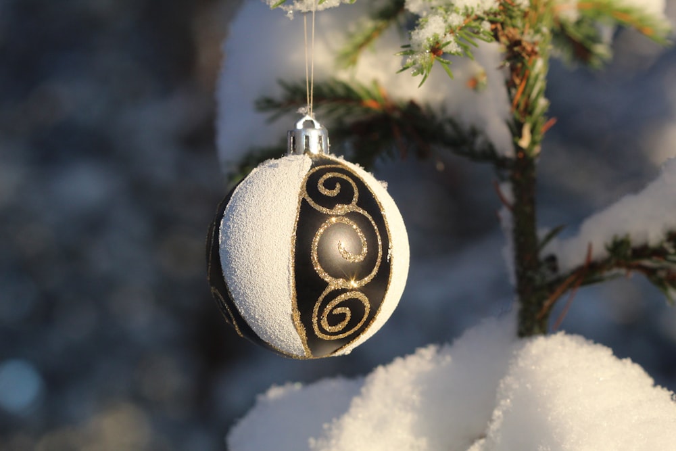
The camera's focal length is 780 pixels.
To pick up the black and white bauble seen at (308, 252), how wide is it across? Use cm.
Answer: about 5.6 cm
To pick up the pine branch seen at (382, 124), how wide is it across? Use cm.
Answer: about 2.6 cm
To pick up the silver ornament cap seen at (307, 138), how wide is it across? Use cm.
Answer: about 1.2 cm
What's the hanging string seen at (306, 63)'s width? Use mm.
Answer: about 1 mm
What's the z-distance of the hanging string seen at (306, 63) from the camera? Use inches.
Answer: about 9.8 in
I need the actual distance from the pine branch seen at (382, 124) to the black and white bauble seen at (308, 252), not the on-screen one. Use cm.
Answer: about 8.9 cm
